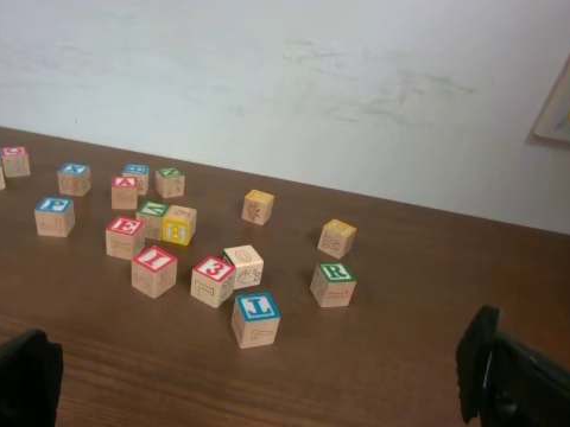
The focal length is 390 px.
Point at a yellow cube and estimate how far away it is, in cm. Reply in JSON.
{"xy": [179, 220], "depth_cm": 42.0}
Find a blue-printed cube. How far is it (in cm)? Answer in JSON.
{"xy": [56, 214], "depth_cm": 39.6}
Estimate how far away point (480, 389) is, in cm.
8.4
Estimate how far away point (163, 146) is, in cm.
63.6
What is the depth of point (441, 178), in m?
0.59
